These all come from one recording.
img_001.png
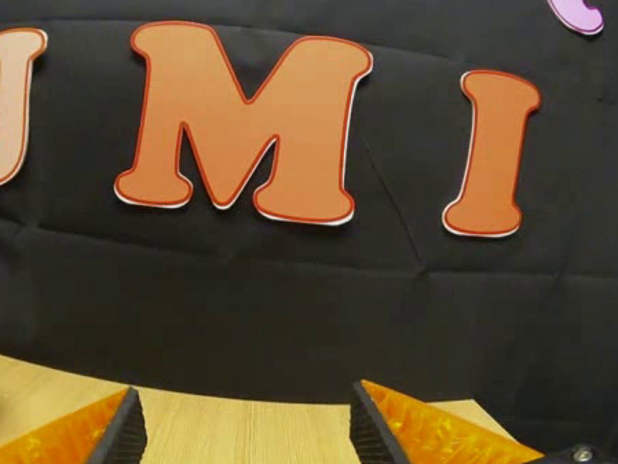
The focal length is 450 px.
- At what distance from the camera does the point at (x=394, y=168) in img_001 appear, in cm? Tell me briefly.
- Around 64.5 cm.
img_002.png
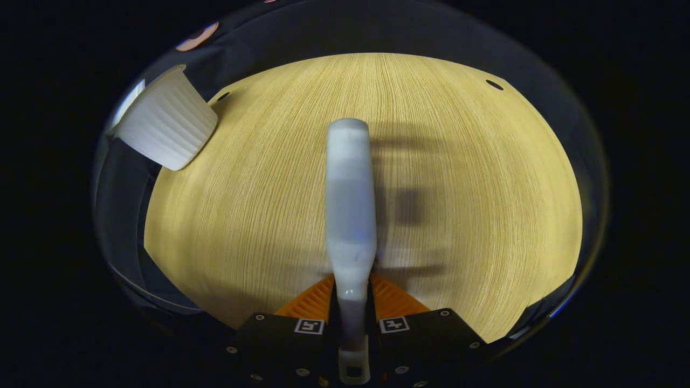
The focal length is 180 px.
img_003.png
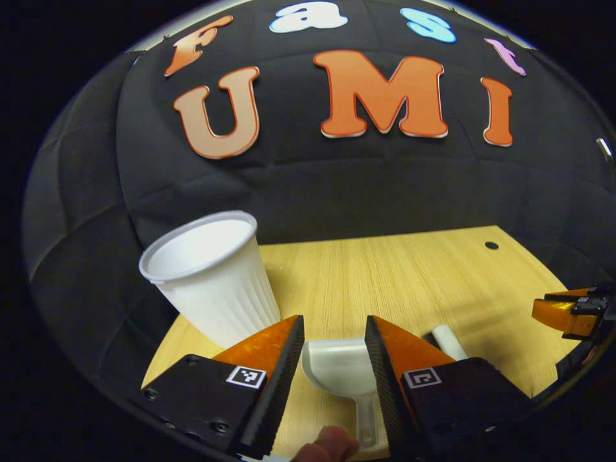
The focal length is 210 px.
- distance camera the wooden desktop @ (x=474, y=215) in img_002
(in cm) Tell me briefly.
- Maybe 14.6 cm.
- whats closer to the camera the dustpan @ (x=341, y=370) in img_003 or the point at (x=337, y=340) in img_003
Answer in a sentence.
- The dustpan @ (x=341, y=370) in img_003 sits closer.
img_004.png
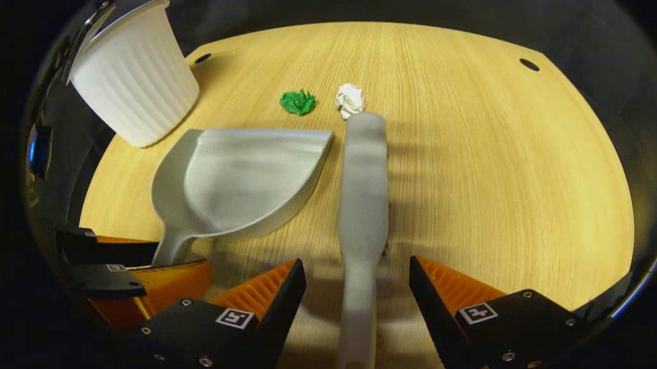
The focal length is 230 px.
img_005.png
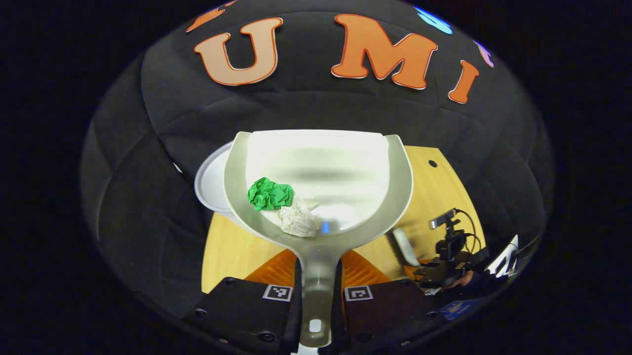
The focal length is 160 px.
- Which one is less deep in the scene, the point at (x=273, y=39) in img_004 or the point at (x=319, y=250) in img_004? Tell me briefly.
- Going with the point at (x=319, y=250) in img_004.
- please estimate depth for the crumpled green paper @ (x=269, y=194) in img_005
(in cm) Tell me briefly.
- About 15.7 cm.
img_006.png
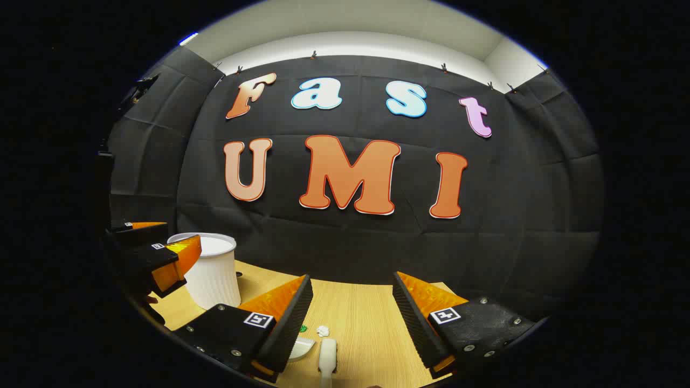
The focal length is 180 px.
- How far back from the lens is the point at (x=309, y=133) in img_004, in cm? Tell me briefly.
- Depth: 23.6 cm.
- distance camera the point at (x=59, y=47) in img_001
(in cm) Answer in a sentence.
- I'd estimate 54.6 cm.
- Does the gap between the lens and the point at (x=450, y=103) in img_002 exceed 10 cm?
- Yes
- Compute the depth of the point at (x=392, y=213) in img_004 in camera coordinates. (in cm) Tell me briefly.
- 19.2 cm or so.
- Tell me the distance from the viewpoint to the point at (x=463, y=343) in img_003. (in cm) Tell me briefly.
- Depth: 18.6 cm.
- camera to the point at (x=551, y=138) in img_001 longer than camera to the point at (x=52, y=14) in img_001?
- Yes
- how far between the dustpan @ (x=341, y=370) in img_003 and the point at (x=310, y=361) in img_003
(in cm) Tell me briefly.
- 4.4 cm or so.
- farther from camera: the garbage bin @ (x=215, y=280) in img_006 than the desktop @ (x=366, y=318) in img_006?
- No
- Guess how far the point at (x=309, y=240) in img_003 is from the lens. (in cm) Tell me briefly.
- Roughly 50.6 cm from the viewpoint.
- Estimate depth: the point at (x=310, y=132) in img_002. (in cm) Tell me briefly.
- Approximately 20.8 cm.
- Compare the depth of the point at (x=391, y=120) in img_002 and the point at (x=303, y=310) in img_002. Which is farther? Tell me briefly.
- The point at (x=391, y=120) in img_002, by depth.
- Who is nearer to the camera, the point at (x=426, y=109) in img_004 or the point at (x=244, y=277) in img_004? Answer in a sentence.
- The point at (x=244, y=277) in img_004 is closer.
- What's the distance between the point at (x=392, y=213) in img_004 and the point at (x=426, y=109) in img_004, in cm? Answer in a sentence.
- My estimate is 15.7 cm.
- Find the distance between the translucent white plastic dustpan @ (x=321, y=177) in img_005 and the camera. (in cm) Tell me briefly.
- Somewhere near 16.6 cm.
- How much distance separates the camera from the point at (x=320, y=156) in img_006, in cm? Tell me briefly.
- Estimated at 62.2 cm.
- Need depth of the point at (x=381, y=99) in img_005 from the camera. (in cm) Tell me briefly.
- Somewhere near 43.3 cm.
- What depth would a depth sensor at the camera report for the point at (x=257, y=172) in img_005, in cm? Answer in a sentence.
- It's roughly 16.6 cm from the lens.
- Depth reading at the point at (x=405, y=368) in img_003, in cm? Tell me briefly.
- 6.1 cm, roughly.
